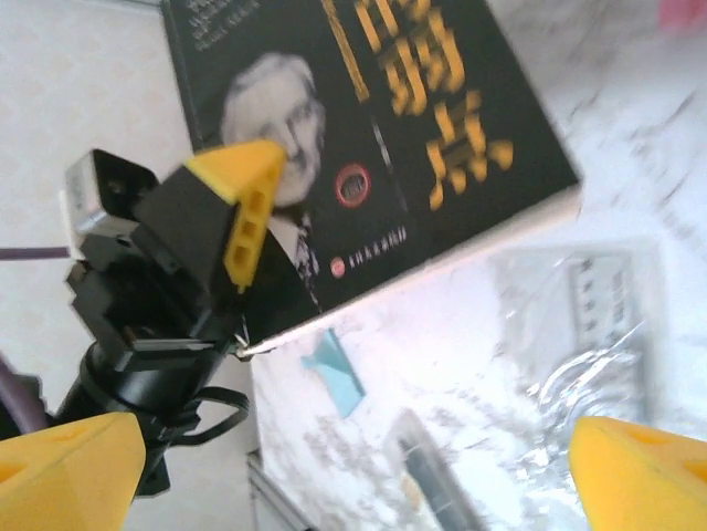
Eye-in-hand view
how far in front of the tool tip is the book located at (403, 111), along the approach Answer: Around 3.9 inches forward.
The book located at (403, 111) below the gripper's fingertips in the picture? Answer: No.
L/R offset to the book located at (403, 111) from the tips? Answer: Just about 0.7 inches right.
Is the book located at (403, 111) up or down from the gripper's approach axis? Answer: The gripper should go up.
